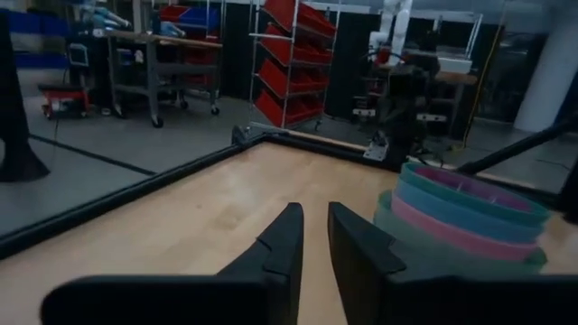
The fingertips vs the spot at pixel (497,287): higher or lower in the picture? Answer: Higher
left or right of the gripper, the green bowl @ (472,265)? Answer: Right
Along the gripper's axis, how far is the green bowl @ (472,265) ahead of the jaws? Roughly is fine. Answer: 12 cm
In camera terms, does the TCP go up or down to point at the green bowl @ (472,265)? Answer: Down
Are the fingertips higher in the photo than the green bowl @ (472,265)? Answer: Yes
